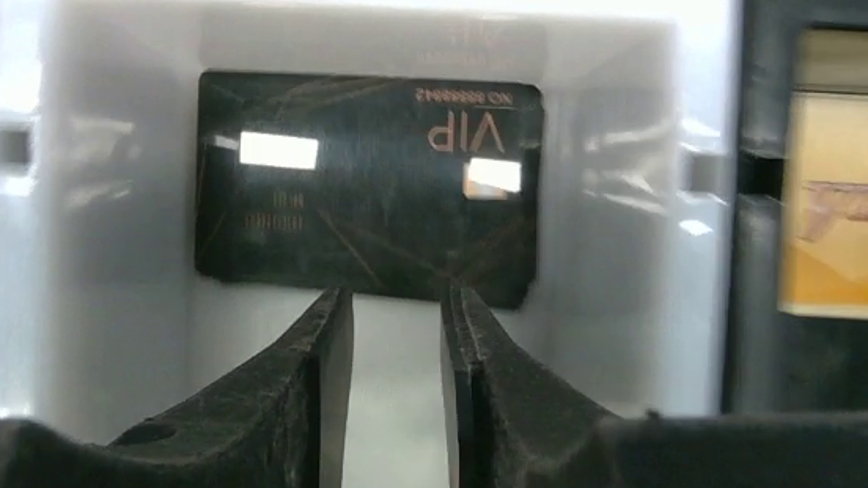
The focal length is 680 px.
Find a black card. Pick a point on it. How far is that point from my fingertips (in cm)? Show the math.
Where the fingertips would meet: pixel (398, 301), depth ≈ 14.9 cm
Black card: pixel (368, 186), depth ≈ 18.2 cm
Forward = object depth − fingertip depth = 18.2 − 14.9 = 3.3 cm
Right of the fingertips ≈ -0.9 cm
Down from the fingertips ≈ -2.6 cm
Total distance = √(forward² + right² + down²) = √(3.3² + (-0.9)² + (-2.6)²) = 4.3 cm
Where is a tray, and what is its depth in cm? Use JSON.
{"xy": [18, 183], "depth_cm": 10.9}
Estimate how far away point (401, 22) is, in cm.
11.6
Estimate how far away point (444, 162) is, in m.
0.18
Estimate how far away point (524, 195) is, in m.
0.18
